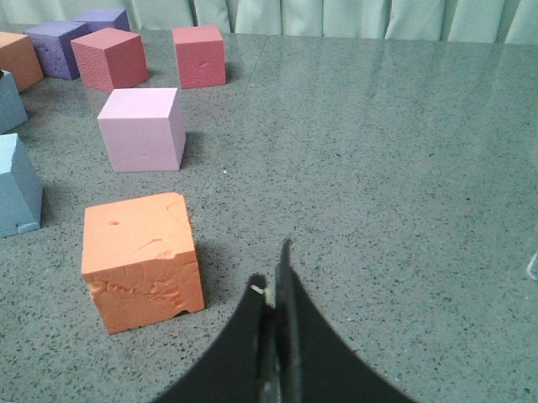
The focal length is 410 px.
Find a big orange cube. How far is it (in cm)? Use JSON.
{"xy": [140, 273], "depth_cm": 24.3}
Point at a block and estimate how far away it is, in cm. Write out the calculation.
Pixel: (139, 119)
Edge pixels: (101, 131), (183, 128)
Span in the image = √((183 − 101)² + (131 − 128)²) = 82 px
Actual span ≈ 7.9 cm
Distance = focal length × actual span / span in the image = 410 × 7.9 / 82 = 39.5 cm
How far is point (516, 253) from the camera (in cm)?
31.9
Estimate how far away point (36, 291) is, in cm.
29.5
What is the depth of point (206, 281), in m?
0.30
